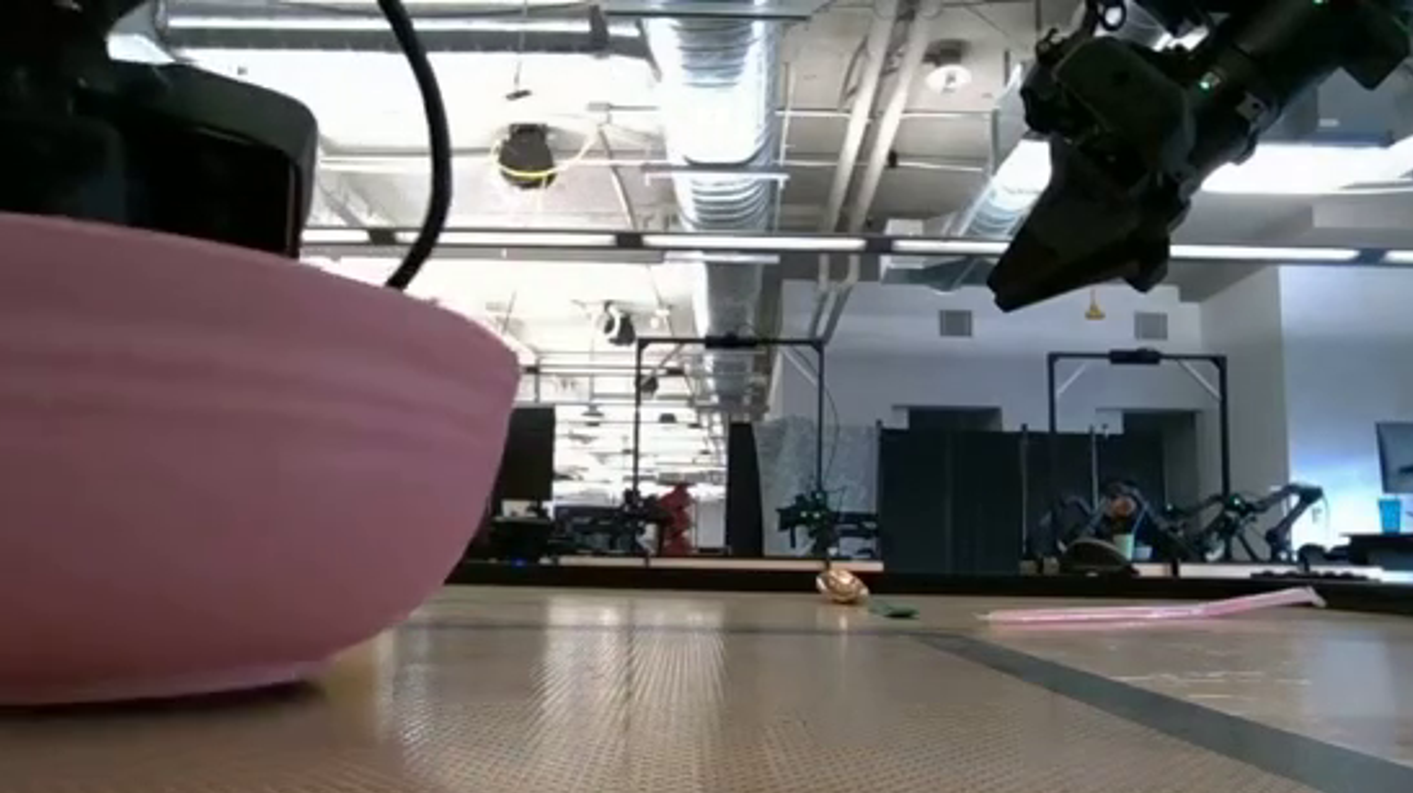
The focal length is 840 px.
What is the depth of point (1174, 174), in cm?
41.2
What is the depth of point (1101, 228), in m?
0.413
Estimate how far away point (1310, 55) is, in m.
0.401
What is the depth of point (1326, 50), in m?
0.401
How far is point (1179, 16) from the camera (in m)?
0.443
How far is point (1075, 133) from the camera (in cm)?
47.6
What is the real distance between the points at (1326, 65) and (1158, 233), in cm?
10.7
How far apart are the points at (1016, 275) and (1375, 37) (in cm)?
19.1
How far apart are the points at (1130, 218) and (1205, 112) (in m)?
0.063
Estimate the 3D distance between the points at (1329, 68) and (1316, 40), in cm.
2.0
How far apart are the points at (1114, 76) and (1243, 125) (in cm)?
9.7
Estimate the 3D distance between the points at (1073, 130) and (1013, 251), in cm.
9.5
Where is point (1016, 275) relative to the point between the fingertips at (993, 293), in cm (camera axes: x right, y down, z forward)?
0.5, -0.5, -2.2
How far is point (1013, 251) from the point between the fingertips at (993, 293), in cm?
2.8
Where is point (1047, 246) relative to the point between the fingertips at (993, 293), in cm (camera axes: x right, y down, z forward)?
1.8, -1.7, -3.2
